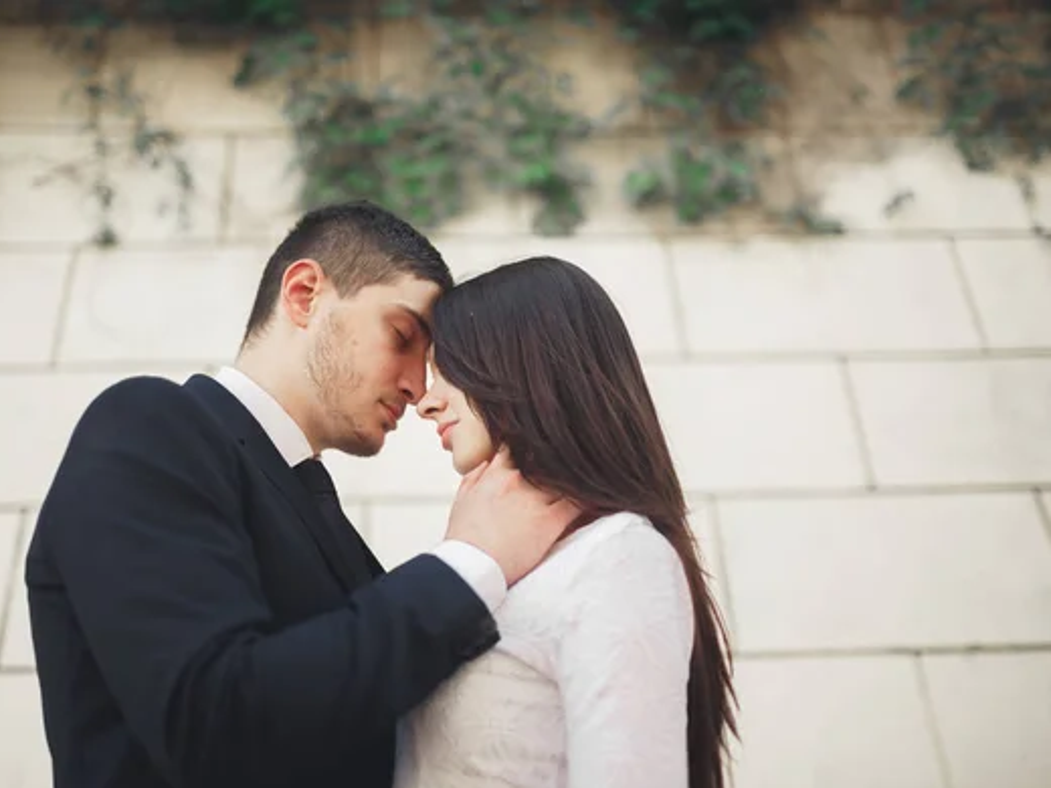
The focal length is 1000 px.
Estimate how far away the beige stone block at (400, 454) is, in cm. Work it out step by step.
Endpoints: (323, 457), (449, 457)
Actual span: about 36.0 cm
Apparent span = 449 - 323 = 126 px
Distance from the camera = focal length * actual span / apparent span = 1000 * 36.0 / 126 = 285.7 cm
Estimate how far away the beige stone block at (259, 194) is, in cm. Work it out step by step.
Endpoints: (263, 135), (263, 235)
Actual span: about 32.2 cm
Apparent span = 235 - 135 = 100 px
Distance from the camera = focal length * actual span / apparent span = 1000 * 32.2 / 100 = 322.0 cm
